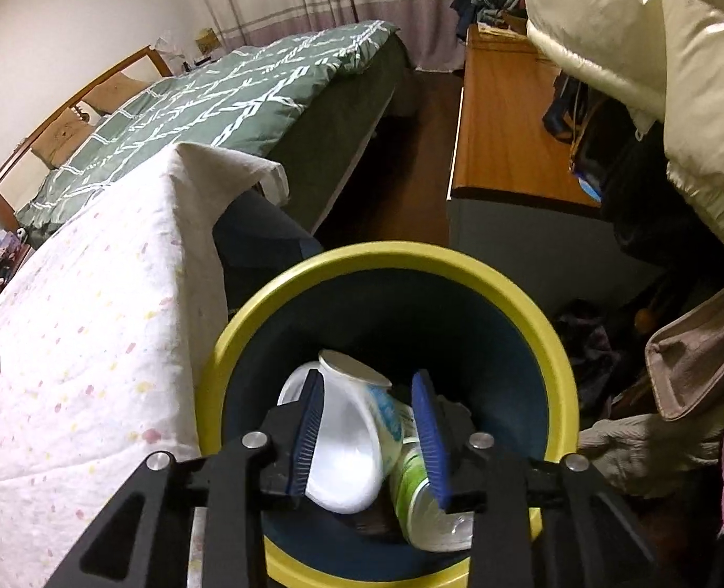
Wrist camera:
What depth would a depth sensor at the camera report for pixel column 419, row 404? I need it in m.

0.10 metres

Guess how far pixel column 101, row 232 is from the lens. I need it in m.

0.24 metres

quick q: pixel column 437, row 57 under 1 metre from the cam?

no

